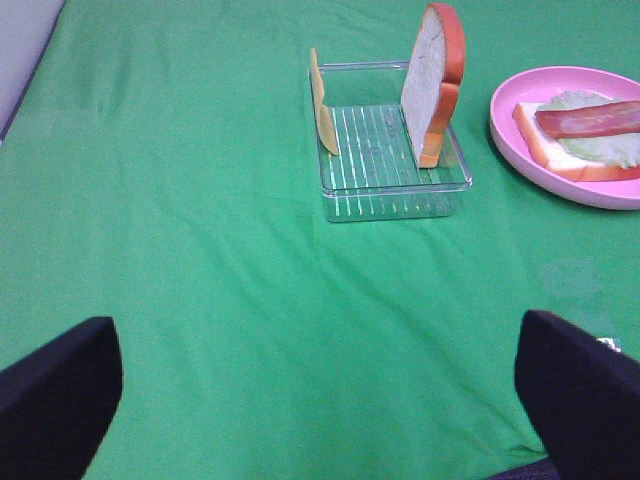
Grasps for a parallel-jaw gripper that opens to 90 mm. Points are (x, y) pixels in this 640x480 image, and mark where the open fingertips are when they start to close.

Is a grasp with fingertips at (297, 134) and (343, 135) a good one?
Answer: Yes

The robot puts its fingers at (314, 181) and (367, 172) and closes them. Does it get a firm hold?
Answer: No

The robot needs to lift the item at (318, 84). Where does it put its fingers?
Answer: [[300, 126], [338, 123]]

